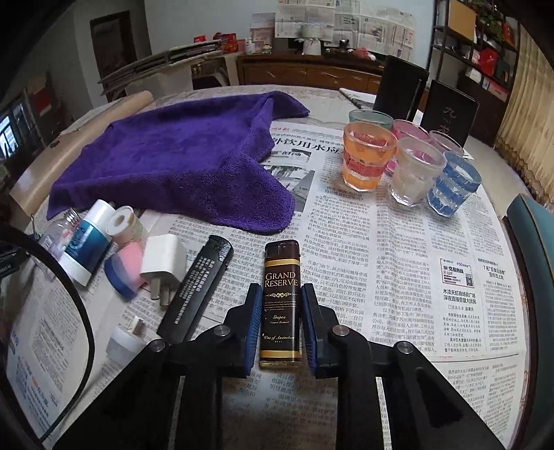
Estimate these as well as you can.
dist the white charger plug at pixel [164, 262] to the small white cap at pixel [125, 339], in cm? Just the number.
5.6
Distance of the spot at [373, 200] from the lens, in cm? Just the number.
17.8
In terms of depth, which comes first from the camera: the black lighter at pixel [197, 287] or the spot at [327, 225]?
black lighter at pixel [197, 287]
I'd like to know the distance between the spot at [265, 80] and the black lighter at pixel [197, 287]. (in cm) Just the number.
215.6
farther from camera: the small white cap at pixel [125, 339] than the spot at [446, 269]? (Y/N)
N.
